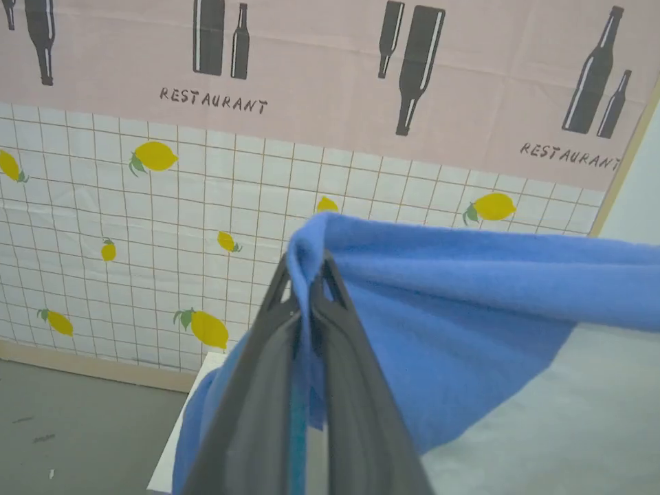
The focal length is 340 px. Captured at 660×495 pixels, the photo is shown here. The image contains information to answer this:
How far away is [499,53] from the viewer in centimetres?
52.4

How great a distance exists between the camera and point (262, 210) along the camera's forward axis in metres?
0.609

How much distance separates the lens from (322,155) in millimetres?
573

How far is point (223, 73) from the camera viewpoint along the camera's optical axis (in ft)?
1.681

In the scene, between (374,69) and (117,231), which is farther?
(117,231)

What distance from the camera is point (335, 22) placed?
1.618ft

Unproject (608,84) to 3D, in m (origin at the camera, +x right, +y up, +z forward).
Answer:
(0.436, 0.255, 0.547)

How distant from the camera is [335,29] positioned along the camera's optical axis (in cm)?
49.7

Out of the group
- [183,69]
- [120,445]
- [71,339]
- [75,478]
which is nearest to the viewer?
[183,69]

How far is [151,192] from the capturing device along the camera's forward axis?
587mm

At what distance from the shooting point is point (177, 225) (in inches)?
24.19

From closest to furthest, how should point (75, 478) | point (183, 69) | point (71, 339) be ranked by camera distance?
point (183, 69)
point (75, 478)
point (71, 339)

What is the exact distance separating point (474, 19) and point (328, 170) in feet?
1.011

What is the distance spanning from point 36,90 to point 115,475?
2.352 feet

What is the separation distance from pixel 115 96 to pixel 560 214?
0.794 meters

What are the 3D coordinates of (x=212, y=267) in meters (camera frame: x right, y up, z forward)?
(-0.234, -0.039, 0.654)

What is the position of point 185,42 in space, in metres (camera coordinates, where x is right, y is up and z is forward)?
(-0.223, 0.319, 0.490)

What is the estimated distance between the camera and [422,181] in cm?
59.9

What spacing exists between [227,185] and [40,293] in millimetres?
508

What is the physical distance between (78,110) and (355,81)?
470mm

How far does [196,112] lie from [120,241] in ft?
0.990

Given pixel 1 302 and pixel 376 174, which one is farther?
pixel 1 302
